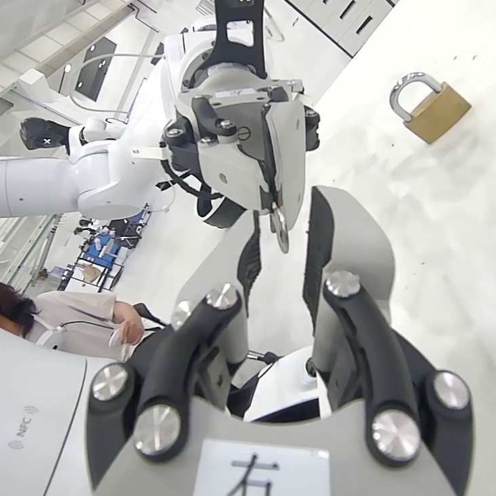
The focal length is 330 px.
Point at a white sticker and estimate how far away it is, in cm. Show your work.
Position in the image: (247, 484)
Endpoints: (195, 479), (330, 493)
Span in pixels = √((330 - 195)² + (493 - 479)²) = 136 px
Real span ≈ 2.2 cm
Depth = focal length × real span / span in pixels = 330 × 2.2 / 136 = 5.3 cm
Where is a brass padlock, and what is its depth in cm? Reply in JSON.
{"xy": [436, 115], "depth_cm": 26.2}
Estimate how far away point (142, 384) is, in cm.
7.2
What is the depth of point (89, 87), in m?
5.126
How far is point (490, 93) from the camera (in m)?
0.246
